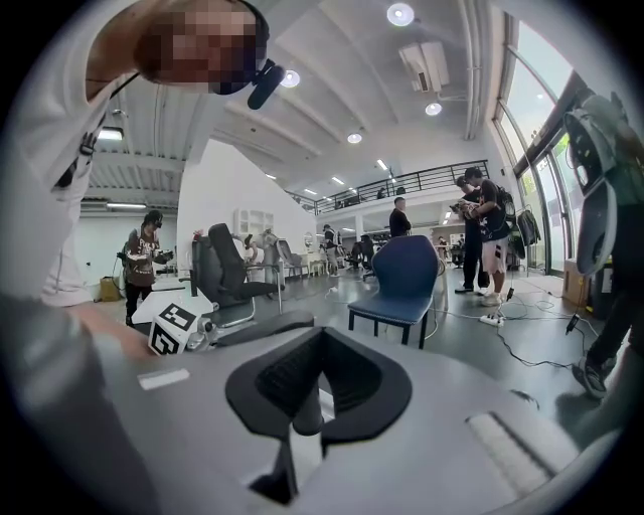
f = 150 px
Operator: Which is at a greater distance from the camera, pixel [398, 247] or pixel [437, 187]?
Robot: The more distant is pixel [437, 187].
Operator: the depth at pixel [270, 150]? Round it.
Robot: Roughly 5.9 m.
Operator: what is distance of pixel [205, 327] to the camera
Round it.
Robot: Estimated at 0.2 m.
Operator: How far does the camera sit from pixel [272, 223]? Round it.
Robot: 4.0 m.
Operator: Which object has the greater depth, pixel [373, 192] or pixel [228, 274]?
Robot: Pixel [373, 192] is further.
